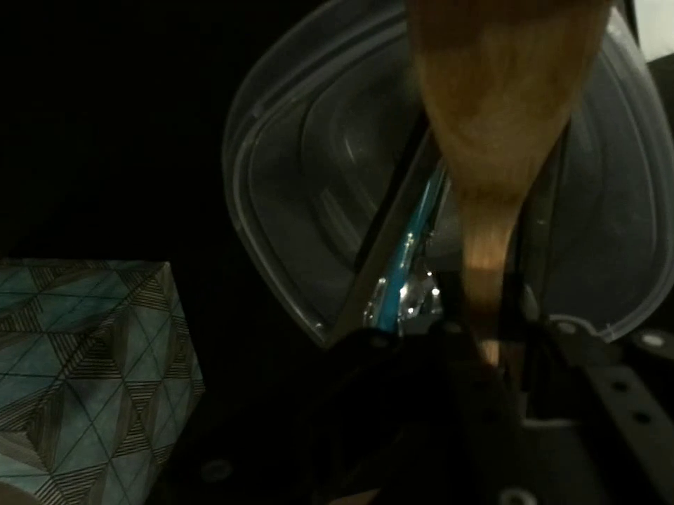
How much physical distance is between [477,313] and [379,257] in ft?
0.156

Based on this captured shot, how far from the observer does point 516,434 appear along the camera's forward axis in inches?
3.22

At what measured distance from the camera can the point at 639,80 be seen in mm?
158

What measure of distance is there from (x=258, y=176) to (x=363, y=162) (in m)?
0.078

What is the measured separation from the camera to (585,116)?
0.186 m

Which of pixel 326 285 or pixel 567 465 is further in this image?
pixel 326 285

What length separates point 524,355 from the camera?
0.133 meters

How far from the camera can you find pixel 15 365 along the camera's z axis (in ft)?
0.825

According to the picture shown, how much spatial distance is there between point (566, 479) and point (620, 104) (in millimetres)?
131

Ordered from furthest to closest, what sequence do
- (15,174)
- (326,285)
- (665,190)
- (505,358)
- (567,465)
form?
1. (15,174)
2. (326,285)
3. (665,190)
4. (505,358)
5. (567,465)

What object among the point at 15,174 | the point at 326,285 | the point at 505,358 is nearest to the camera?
the point at 505,358

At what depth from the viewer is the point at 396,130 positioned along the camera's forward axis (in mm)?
258

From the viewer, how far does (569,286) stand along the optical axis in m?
0.235

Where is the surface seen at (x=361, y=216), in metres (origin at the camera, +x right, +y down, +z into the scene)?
(0.014, -0.020, 0.281)

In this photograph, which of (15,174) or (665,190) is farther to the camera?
(15,174)

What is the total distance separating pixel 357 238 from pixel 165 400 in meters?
0.157

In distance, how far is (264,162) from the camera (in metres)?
0.205

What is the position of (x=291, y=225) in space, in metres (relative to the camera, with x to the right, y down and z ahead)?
(-0.020, -0.012, 0.236)

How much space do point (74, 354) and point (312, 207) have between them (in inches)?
5.24

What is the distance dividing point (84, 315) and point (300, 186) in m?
0.133

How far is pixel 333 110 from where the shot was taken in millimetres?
255

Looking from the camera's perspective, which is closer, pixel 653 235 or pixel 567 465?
pixel 567 465

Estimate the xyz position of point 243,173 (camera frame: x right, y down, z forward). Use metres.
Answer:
(-0.035, -0.030, 0.197)
